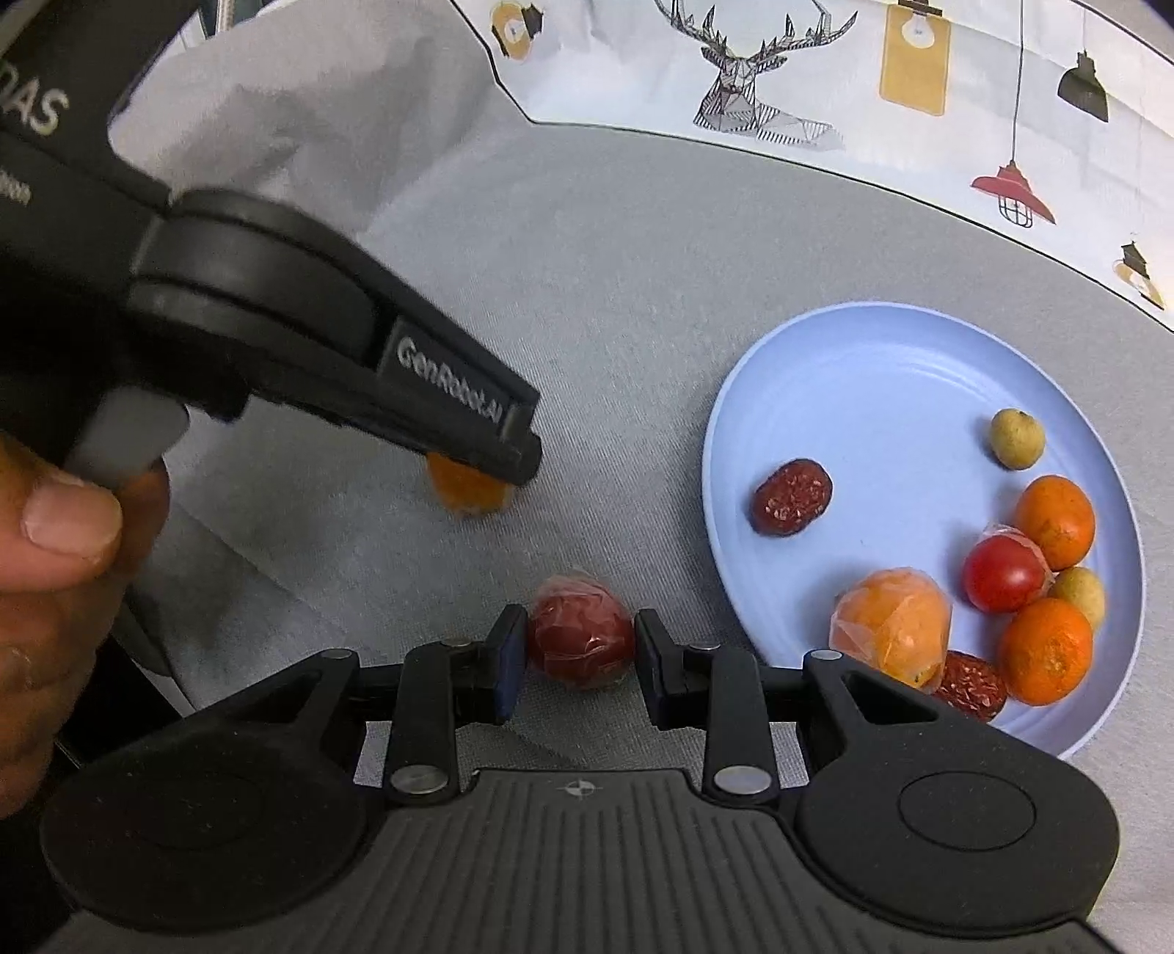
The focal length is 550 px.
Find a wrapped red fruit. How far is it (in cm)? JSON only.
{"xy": [580, 638], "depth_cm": 13.2}
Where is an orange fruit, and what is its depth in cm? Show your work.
Pixel: (466, 495)
Edges: (429, 477), (504, 507)
Size in pixels = sqrt((504 - 429)^2 + (507 - 477)^2) = 81 px
Physical size ≈ 2.9 cm
Depth = focal length * physical size / size in pixels = 550 * 2.9 / 81 = 19.7 cm
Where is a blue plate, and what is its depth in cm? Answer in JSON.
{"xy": [880, 367], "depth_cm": 21.7}
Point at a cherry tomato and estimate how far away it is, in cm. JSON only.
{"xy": [1004, 572], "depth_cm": 14.6}
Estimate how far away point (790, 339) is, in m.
0.208
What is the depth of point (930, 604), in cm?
13.3
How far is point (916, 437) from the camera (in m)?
0.201
